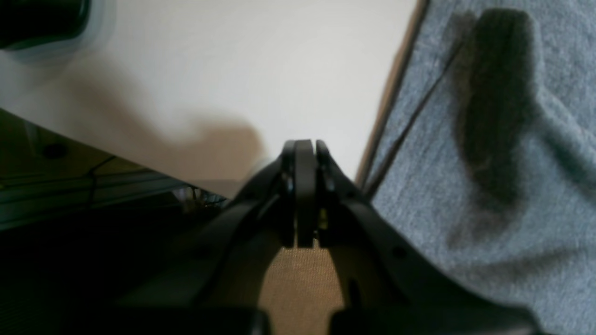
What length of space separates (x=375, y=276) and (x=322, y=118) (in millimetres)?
107

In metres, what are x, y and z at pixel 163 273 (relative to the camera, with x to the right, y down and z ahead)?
(-0.031, 0.023, 0.057)

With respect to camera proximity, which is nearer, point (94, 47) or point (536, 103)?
point (536, 103)

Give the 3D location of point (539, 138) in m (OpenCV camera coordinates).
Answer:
(0.125, -0.017, 0.132)

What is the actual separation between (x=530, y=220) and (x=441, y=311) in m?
0.139

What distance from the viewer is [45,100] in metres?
0.194

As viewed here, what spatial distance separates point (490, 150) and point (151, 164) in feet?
0.706

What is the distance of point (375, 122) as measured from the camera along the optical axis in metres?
0.147

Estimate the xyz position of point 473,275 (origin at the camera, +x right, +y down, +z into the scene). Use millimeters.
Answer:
(95, 59, 140)

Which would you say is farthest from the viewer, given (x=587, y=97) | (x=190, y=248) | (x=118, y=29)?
(x=118, y=29)

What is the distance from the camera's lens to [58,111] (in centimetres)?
19.3

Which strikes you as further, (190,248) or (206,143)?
(206,143)

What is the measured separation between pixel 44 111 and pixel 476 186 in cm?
31.0

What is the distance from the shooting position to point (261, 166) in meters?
0.163

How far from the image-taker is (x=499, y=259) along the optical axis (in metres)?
0.139

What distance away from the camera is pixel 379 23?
14.4cm

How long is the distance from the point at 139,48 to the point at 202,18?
52 mm

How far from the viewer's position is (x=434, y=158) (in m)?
0.141

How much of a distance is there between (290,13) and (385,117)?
87 millimetres

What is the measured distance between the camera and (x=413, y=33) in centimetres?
14.1

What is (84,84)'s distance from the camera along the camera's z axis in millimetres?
187

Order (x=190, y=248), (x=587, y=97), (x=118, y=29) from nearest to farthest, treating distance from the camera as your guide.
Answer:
(x=190, y=248) < (x=587, y=97) < (x=118, y=29)

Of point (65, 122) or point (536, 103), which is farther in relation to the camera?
point (65, 122)
